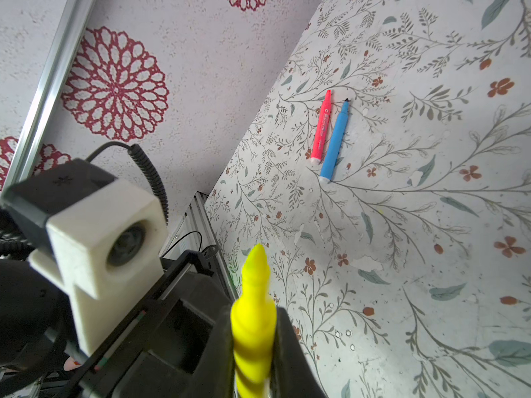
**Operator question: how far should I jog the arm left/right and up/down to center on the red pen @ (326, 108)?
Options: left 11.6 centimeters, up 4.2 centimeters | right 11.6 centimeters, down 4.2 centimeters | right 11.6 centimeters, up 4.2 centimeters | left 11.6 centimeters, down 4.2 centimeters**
right 11.6 centimeters, up 4.2 centimeters

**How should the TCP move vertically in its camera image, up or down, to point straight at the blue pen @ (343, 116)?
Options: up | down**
up

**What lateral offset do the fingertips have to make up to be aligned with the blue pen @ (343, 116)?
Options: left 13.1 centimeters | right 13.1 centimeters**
right 13.1 centimeters

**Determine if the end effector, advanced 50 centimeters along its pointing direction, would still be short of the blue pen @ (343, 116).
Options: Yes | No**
No

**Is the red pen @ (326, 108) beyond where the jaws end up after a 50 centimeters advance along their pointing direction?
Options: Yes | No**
No

